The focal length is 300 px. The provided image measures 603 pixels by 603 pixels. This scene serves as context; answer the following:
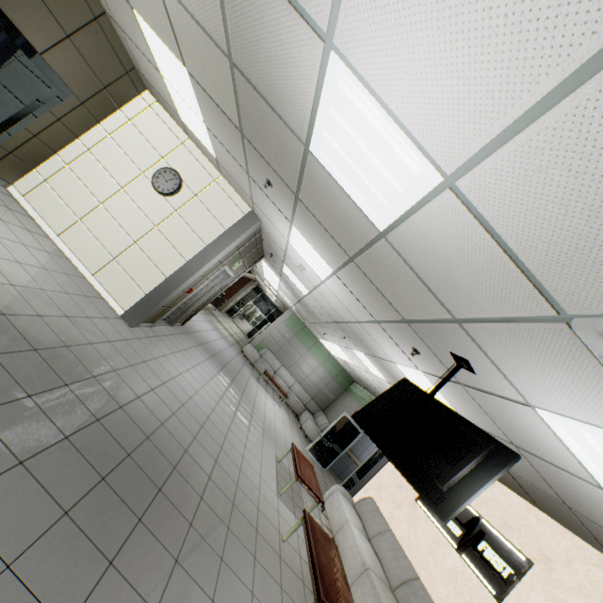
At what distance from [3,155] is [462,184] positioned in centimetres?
729

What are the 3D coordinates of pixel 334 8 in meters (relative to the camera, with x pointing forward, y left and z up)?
(1.48, -0.16, 1.44)

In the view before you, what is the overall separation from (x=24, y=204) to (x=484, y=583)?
1010 centimetres

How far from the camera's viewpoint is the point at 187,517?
3.27 metres

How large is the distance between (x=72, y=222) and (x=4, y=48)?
8.51ft

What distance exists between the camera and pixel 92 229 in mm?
5855

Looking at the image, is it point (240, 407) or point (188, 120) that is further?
point (240, 407)

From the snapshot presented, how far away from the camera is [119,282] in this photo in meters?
5.84

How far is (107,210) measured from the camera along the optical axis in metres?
5.91

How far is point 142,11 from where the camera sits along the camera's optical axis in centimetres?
343

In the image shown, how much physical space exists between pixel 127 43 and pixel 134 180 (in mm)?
2153

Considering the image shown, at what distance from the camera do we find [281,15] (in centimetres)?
178

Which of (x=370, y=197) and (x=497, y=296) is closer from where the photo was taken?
(x=497, y=296)

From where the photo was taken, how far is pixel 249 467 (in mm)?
5598

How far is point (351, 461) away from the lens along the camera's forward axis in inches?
457

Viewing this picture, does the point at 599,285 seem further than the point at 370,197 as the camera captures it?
No

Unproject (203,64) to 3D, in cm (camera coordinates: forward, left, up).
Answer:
(313, 102, 246)

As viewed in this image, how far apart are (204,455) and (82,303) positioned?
3101 millimetres

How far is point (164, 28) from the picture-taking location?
327 cm

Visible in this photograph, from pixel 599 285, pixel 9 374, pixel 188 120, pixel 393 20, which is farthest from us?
pixel 188 120

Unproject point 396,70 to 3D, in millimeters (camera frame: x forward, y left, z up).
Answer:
(1435, -451, 1101)

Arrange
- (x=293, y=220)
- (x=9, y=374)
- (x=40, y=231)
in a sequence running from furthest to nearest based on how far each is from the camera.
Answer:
(x=40, y=231) > (x=293, y=220) > (x=9, y=374)

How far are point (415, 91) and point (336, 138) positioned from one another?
2.70ft
